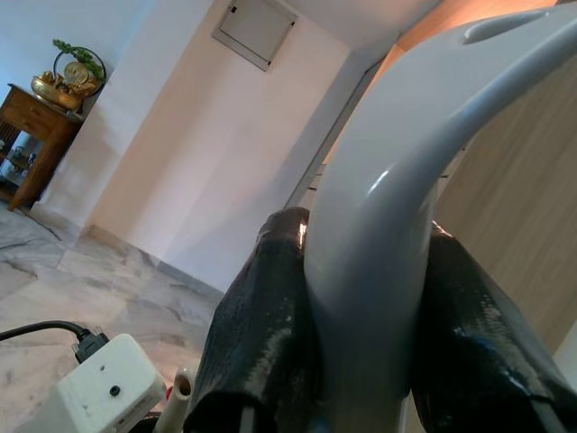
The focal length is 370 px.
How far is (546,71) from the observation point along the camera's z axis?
65 millimetres

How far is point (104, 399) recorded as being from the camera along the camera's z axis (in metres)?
0.180

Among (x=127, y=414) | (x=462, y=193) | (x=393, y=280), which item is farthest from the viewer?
(x=462, y=193)

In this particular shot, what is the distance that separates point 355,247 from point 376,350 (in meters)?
0.019

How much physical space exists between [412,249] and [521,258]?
3.122 feet

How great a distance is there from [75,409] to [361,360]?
17.8 cm

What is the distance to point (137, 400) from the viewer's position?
0.592 feet

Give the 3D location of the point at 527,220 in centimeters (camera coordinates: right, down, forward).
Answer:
(55.6, 1.9, 83.2)

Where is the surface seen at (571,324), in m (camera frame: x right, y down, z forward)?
(0.681, 0.269, 0.864)

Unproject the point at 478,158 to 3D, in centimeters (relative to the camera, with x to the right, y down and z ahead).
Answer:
(42.7, -12.1, 80.6)

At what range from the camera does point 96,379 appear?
0.614 ft

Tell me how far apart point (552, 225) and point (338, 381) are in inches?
38.69

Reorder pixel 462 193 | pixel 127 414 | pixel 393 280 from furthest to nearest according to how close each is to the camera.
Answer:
pixel 462 193 → pixel 127 414 → pixel 393 280

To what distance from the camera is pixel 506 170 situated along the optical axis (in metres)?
0.816

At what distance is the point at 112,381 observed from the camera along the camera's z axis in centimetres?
18.6

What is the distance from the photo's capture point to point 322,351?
0.061 m

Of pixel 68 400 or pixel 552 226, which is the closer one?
pixel 68 400

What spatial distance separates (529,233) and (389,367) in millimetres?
946

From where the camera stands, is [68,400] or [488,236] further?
[488,236]

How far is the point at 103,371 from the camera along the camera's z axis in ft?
0.625

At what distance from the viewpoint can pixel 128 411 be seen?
178mm

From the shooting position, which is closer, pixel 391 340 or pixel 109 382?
pixel 391 340

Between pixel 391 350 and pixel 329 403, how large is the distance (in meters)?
0.015
